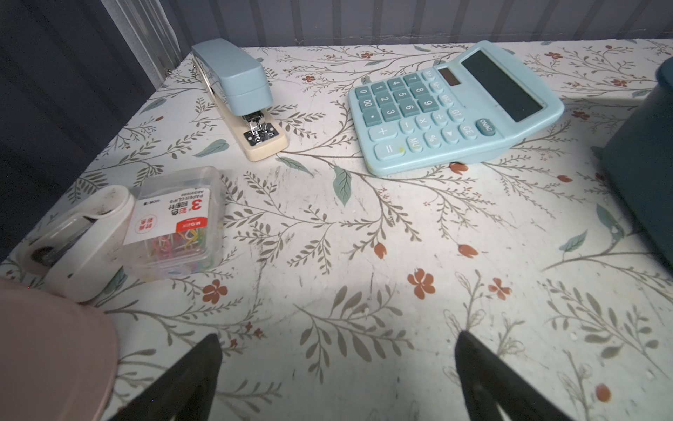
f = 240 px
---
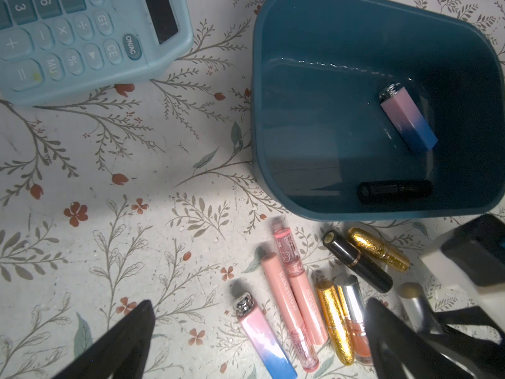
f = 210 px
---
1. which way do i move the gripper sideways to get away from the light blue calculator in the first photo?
left
